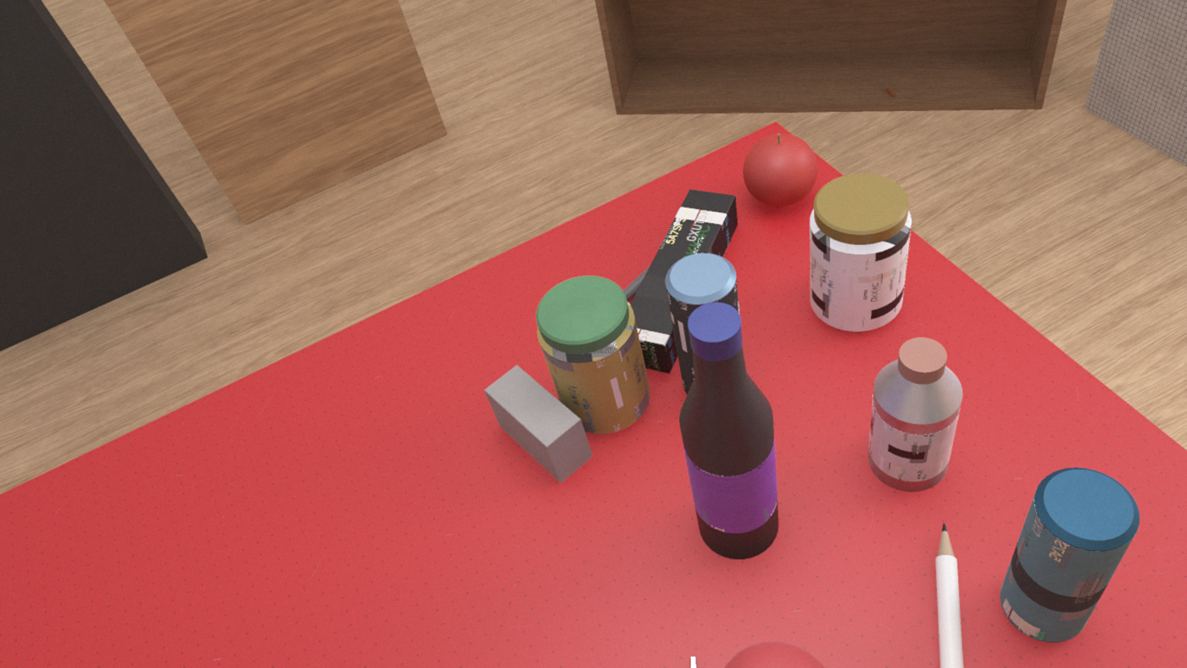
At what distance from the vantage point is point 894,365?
61.9cm

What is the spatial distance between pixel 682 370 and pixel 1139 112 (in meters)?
1.416

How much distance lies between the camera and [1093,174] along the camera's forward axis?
168.4 cm

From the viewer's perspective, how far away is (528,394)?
72.9 cm

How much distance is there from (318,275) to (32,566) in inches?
46.12

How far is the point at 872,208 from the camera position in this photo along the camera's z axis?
706mm

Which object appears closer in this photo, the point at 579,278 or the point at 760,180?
the point at 579,278

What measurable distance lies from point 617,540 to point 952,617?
0.240m

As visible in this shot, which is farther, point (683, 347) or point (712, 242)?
point (712, 242)

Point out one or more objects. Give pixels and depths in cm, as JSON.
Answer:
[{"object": "jar", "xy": [593, 353], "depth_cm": 67.8}, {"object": "block", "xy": [539, 423], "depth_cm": 70.8}]

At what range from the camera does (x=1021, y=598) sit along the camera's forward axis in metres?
0.565

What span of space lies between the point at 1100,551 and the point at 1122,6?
4.901 feet

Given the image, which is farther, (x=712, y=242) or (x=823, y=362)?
(x=712, y=242)

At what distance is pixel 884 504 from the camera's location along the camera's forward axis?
669mm

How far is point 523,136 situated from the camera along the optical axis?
82.22 inches

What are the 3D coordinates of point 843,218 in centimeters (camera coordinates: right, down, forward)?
(19.5, -9.1, 70.5)

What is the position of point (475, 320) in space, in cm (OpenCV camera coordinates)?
(-11.4, -1.3, 87.1)

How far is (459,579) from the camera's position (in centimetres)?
69.2
